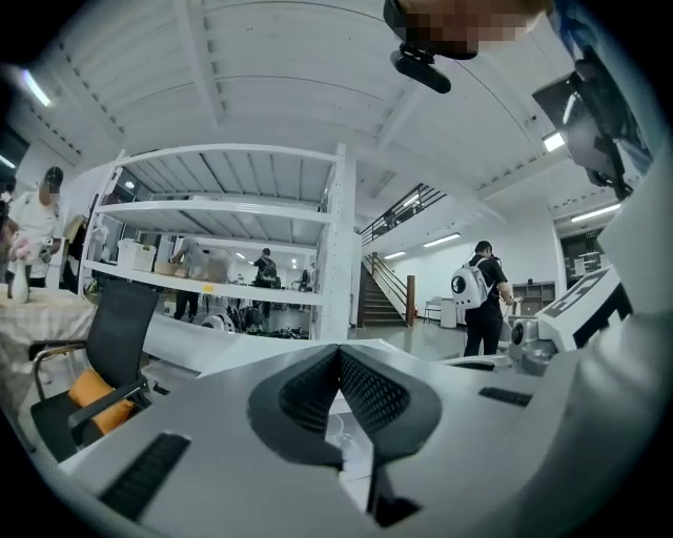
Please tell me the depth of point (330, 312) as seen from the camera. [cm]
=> 73.1 centimeters
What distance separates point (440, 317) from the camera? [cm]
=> 368.8 centimeters
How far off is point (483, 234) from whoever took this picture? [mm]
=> 2893 millimeters
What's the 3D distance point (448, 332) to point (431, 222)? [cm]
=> 256.6 centimeters
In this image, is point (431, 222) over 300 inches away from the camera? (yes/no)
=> No
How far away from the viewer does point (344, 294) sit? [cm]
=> 118.4 centimeters
